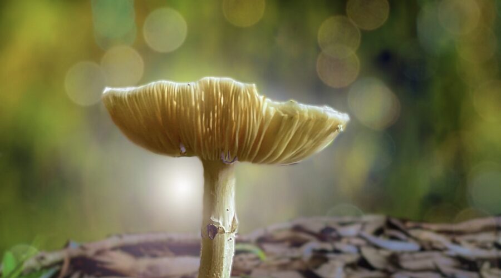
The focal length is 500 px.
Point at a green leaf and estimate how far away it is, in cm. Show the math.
Location: (251, 250)
Endpoints: (235, 244), (265, 255)
Size in the image = sqrt((265 - 235)^2 + (255 - 244)^2) = 32 px
Actual size ≈ 1.6 cm
Depth = focal length * actual size / size in the image = 500 * 1.6 / 32 = 25.0 cm
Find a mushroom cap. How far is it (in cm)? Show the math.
Location: (221, 120)
Endpoints: (107, 109), (341, 130)
Size in the image = sqrt((341 - 107)^2 + (130 - 109)^2) = 235 px
Actual size ≈ 6.8 cm
Depth = focal length * actual size / size in the image = 500 * 6.8 / 235 = 14.5 cm
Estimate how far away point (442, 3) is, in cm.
25.8
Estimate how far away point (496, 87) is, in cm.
25.1
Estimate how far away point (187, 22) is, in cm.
24.7
